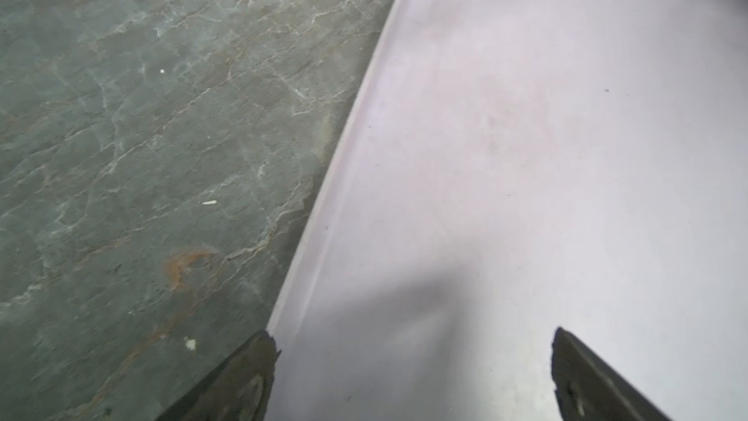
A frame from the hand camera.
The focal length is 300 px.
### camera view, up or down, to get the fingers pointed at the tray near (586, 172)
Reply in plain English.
Go up to aim at the tray near (586, 172).

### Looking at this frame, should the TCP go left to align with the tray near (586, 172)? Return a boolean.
False

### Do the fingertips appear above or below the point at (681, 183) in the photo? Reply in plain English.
The fingertips appear below the point at (681, 183) in the photo.

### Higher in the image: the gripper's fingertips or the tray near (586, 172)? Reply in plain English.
In the image, the tray near (586, 172) appears higher than the gripper's fingertips.

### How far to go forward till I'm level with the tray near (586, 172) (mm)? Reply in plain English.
I'd say 81 mm.

